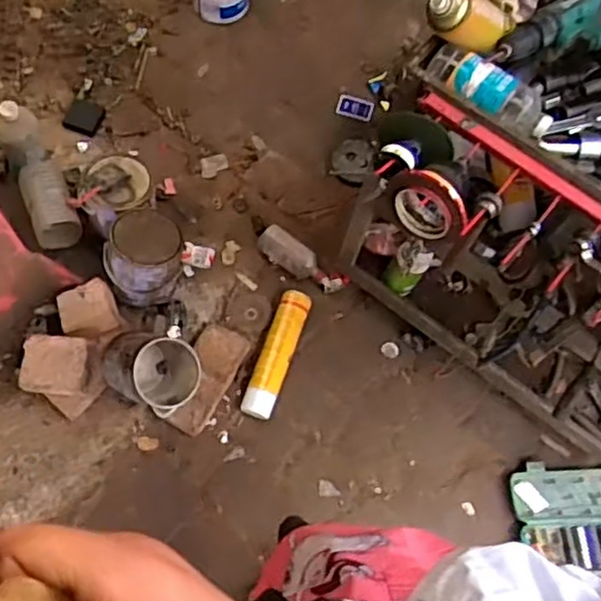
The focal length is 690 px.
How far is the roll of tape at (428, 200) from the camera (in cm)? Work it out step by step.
Edges: (391, 206), (465, 207)
True size ≈ 9.7 cm
Apparent size = √((465 − 391)² + (207 − 206)²) = 74 px
Distance from the camera = focal length × true size / apparent size = 690 × 9.7 / 74 = 90.4 cm
